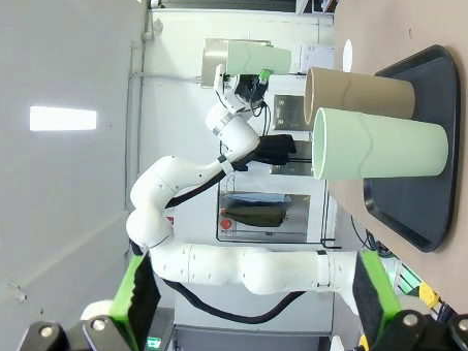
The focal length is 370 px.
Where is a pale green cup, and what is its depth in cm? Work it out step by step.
Pixel: (355, 146)
Edge pixels: (377, 176), (383, 116)
Span in pixels = √((383 - 377)² + (176 - 116)²) = 60 px
Real span ≈ 7.0 cm
Distance = focal length · real span / span in pixels = 370 · 7.0 / 60 = 43.2 cm
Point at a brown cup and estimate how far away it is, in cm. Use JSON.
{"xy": [331, 89], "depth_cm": 50.1}
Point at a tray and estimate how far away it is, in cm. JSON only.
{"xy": [413, 205], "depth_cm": 49.9}
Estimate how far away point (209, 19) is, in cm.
449.9
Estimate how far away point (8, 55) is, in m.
1.97
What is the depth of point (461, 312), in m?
0.34
